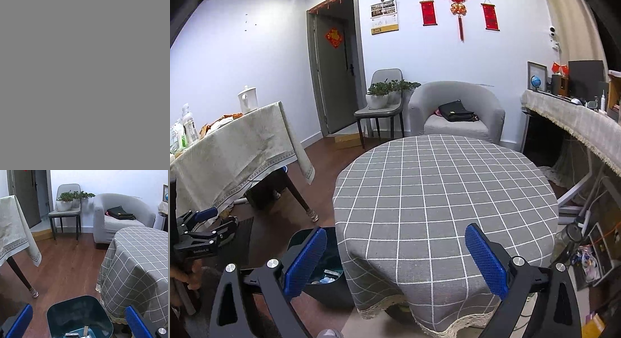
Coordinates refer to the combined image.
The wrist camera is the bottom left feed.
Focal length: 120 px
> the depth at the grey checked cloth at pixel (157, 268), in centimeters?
Roughly 26.6 cm
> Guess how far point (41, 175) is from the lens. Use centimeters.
Roughly 252.6 cm
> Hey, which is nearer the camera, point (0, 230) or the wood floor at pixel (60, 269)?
Point (0, 230)
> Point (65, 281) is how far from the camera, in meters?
Roughly 0.977 m
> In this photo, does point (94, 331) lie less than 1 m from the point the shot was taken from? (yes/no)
Yes
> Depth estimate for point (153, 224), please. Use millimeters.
Roughly 1151 mm
